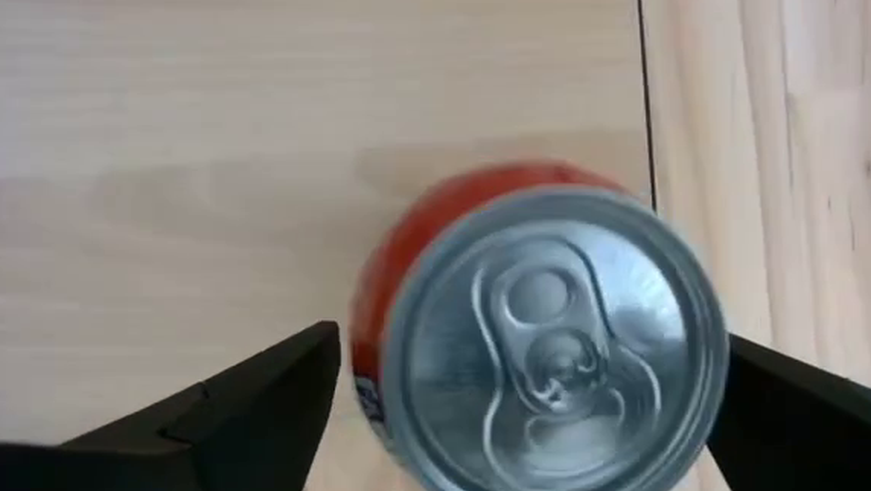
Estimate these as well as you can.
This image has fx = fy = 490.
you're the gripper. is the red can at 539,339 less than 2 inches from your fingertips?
yes
